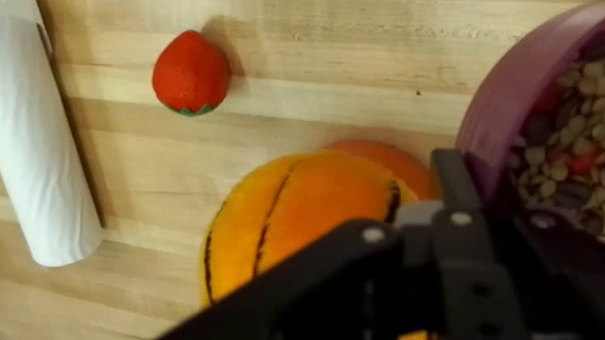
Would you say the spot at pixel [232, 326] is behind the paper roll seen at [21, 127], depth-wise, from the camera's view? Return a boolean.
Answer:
false
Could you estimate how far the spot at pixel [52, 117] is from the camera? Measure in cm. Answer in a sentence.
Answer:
The camera is separated from the spot at pixel [52, 117] by 44.5 centimeters.
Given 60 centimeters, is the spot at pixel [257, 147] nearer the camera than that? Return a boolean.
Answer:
true
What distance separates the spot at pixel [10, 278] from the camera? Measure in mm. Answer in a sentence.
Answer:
The spot at pixel [10, 278] sits 628 millimeters from the camera.
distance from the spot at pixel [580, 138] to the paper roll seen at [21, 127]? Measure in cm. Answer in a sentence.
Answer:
A straight line from the spot at pixel [580, 138] to the paper roll seen at [21, 127] would be 37.7 centimeters long.
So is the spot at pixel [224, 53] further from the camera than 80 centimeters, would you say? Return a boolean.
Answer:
false
